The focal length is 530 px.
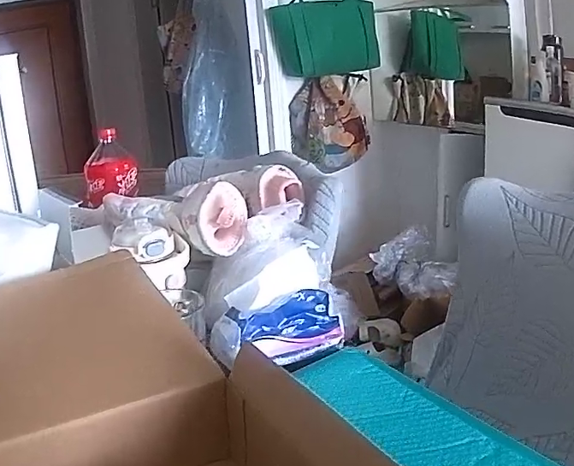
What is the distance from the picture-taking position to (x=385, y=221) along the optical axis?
2.49m

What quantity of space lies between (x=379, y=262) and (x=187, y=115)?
1.05 m

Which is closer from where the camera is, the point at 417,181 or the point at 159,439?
the point at 159,439

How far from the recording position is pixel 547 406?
57.9 cm

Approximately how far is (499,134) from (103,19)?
2799 millimetres

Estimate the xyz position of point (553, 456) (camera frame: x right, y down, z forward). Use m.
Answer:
(0.341, 0.251, 0.548)

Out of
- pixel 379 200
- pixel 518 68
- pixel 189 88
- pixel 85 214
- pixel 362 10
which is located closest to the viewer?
pixel 85 214

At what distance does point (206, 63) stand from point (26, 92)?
6.544ft

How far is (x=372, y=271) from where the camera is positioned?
2.06m

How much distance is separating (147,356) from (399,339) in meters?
1.63

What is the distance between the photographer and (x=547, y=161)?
158.6 cm

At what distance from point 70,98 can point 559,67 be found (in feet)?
10.87

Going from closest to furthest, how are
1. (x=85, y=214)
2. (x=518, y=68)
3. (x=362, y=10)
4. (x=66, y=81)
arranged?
(x=85, y=214) → (x=518, y=68) → (x=362, y=10) → (x=66, y=81)

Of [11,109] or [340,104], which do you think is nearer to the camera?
[11,109]

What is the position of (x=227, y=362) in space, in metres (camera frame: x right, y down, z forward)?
(-0.067, 0.146, 0.577)

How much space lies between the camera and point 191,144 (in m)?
2.30

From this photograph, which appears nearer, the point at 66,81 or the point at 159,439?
the point at 159,439

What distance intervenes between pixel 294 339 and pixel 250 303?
0.07 m

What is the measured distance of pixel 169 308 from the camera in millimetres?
490

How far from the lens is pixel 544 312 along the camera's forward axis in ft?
2.03

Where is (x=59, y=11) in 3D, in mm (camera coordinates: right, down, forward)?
(-1618, -1773, 3492)

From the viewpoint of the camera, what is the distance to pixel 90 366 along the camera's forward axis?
15.97 inches

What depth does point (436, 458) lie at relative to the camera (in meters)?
0.43
